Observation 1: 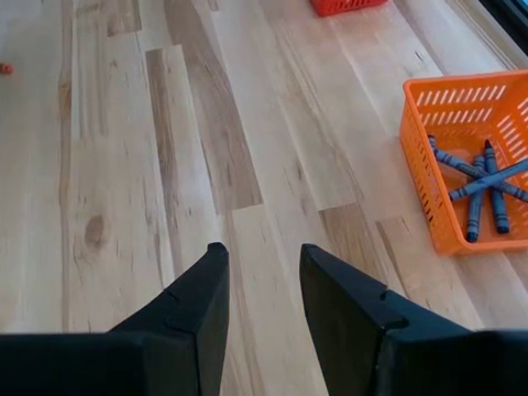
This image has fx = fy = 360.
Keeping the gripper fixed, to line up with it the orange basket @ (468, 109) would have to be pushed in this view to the left.
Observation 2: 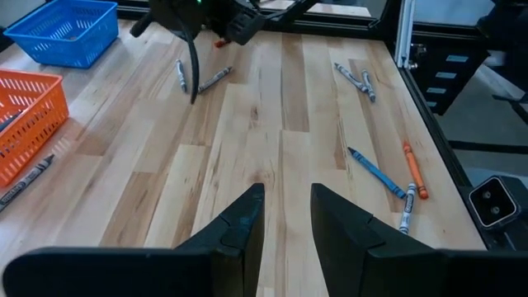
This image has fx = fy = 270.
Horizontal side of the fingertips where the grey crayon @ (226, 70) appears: left
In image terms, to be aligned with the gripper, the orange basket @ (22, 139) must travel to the right.
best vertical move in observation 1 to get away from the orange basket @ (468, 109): down
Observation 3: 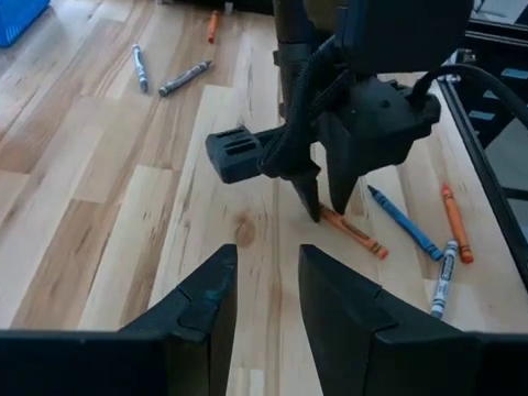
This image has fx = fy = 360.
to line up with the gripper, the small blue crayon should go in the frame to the left.
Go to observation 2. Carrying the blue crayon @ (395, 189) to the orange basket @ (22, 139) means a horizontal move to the left in the frame.
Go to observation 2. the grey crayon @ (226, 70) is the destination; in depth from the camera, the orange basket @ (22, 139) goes farther
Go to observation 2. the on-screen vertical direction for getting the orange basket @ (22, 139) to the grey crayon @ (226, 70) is up
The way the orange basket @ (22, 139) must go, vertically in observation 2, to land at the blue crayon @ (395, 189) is down.
